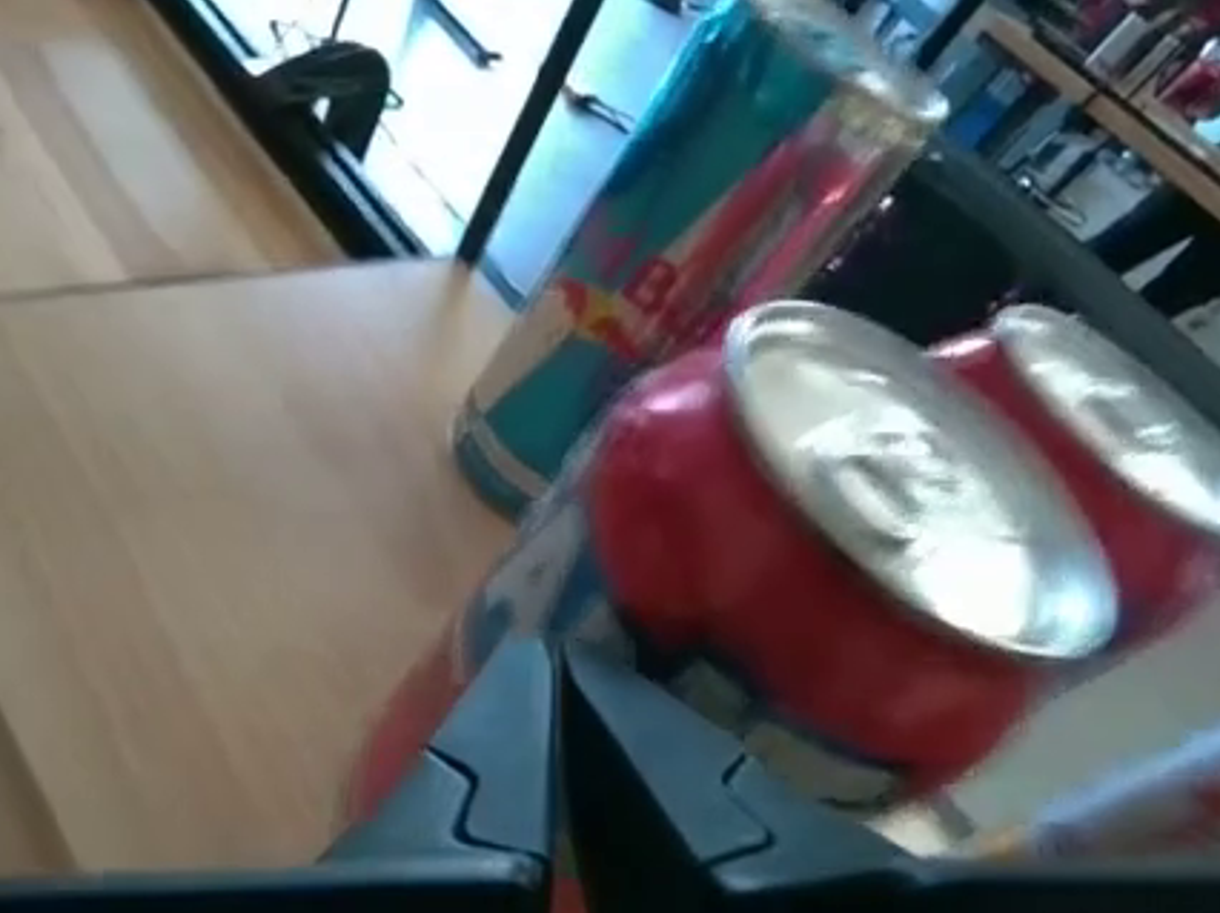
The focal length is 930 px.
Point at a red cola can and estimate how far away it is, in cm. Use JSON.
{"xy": [1172, 499], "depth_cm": 14.4}
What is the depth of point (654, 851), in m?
0.067
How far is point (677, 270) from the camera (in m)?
0.200
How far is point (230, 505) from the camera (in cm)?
21.8
